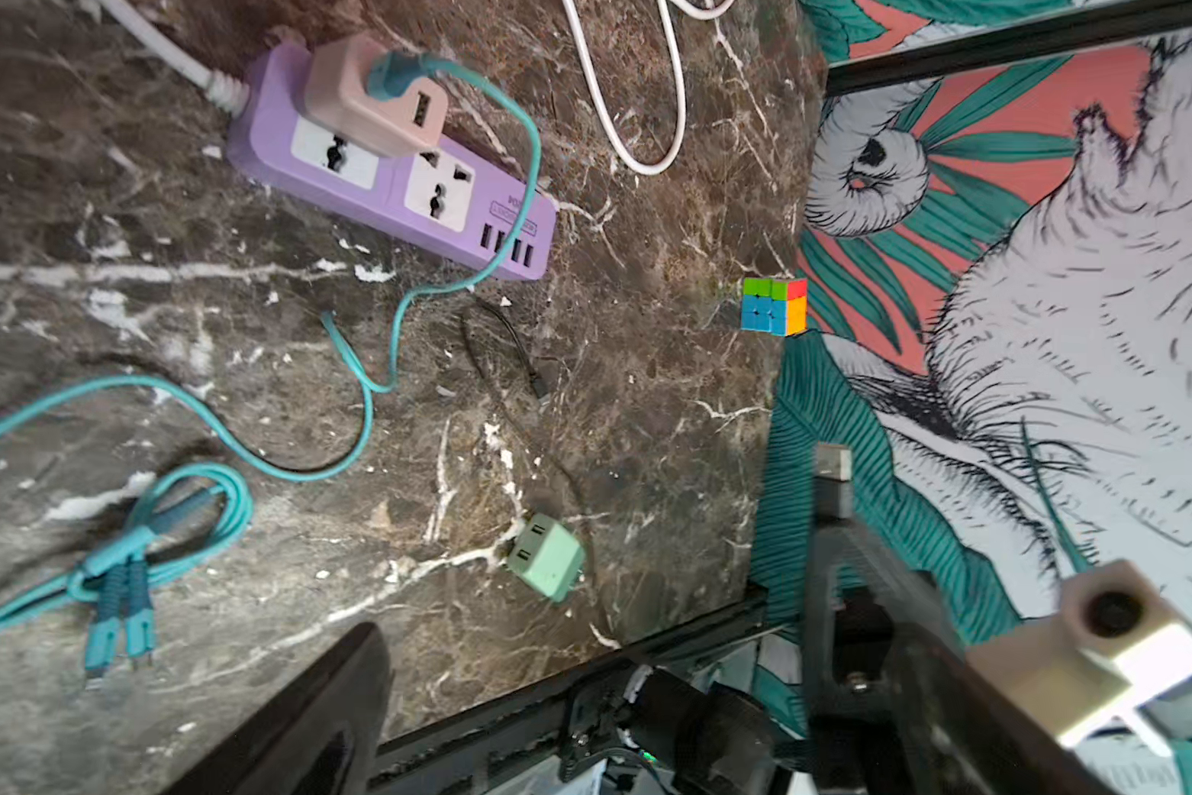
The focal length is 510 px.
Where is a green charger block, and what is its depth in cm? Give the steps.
Location: (548, 554)
Endpoints: (518, 536), (577, 576)
Span in the image = √((577 - 518)² + (576 - 536)²) = 71 px
True span ≈ 5.1 cm
Depth = focal length · true span / span in the image = 510 · 5.1 / 71 = 36.6 cm
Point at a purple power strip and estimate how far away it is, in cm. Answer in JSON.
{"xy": [461, 194], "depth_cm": 27.0}
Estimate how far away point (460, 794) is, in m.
0.34
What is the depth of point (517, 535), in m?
0.36
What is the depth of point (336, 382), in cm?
25.9
